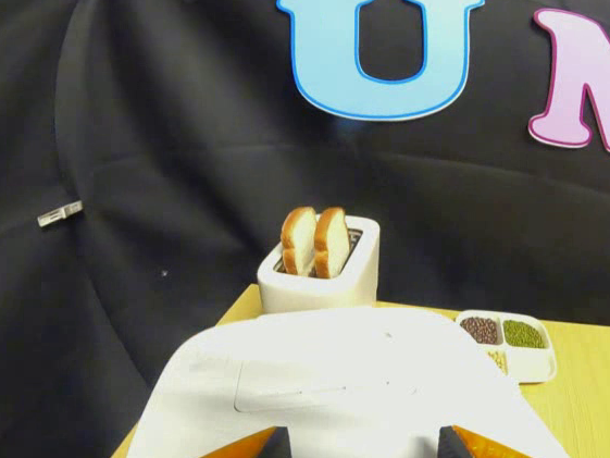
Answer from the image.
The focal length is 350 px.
1. Let me know the depth of point x=506, y=455.
A) 35 cm
B) 5 cm
C) 18 cm
D) 9 cm
D
2. Checking: how far is point x=592, y=132 from my camera right now?
A) 42 cm
B) 22 cm
A
3. Of point x=542, y=127 and point x=178, y=276, which one is farther from the camera?
A) point x=542, y=127
B) point x=178, y=276
B
4. Please determine how far apart point x=506, y=455 and point x=152, y=96 are.
A) 198 cm
B) 319 cm
C) 77 cm
D) 123 cm
C
